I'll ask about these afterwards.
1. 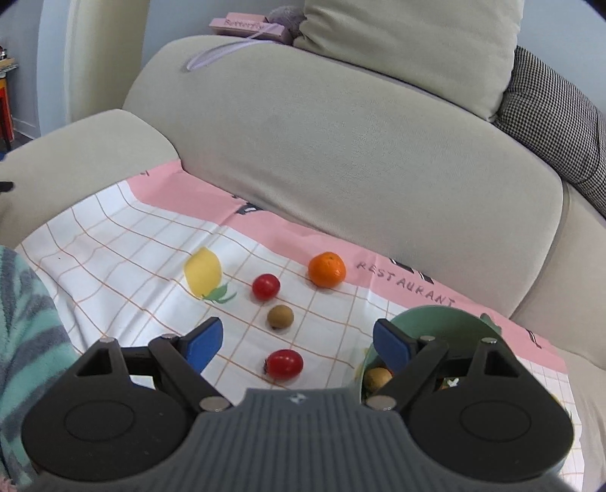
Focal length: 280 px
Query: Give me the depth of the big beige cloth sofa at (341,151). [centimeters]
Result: approx. 44cm
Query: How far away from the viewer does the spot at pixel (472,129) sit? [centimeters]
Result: approx. 39cm
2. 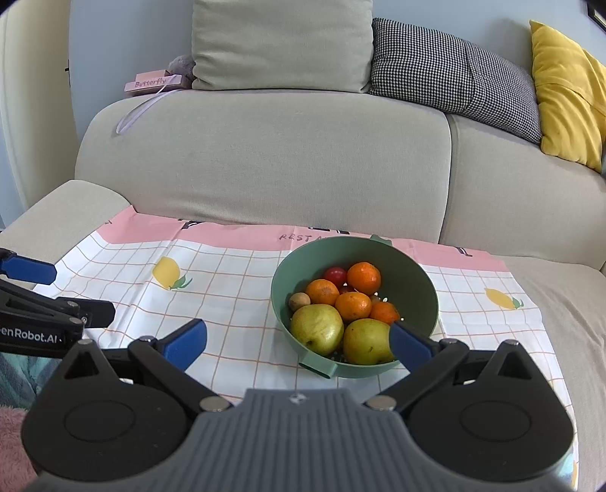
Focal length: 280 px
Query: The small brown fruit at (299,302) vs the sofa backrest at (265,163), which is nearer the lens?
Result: the small brown fruit
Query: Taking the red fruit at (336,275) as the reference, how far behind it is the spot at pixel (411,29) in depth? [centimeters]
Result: approx. 10cm
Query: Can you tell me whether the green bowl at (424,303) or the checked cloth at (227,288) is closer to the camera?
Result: the green bowl
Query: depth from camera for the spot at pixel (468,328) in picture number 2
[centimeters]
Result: approx. 35cm
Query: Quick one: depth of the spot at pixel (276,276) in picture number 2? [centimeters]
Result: approx. 33cm
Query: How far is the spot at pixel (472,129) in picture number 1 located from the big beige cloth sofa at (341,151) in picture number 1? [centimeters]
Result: approx. 24cm
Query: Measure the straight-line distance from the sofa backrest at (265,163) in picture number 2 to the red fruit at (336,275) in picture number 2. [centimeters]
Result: approx. 31cm
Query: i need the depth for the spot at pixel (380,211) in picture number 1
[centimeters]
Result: approx. 45cm
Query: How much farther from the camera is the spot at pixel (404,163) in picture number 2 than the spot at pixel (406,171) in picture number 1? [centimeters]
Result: 12cm
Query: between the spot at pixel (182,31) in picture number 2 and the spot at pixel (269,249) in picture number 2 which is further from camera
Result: the spot at pixel (182,31) in picture number 2
